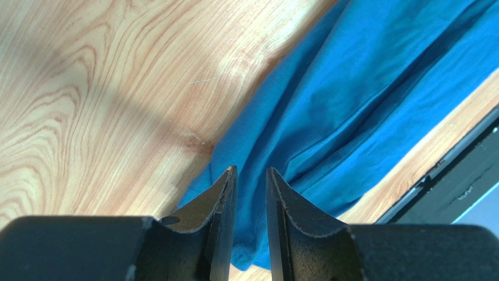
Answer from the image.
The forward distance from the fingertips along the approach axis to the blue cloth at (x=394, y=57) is 10.7 cm.
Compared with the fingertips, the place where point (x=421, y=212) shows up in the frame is lower.
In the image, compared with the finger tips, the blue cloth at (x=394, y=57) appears higher.
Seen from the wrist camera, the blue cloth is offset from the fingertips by 11.7 cm to the right.
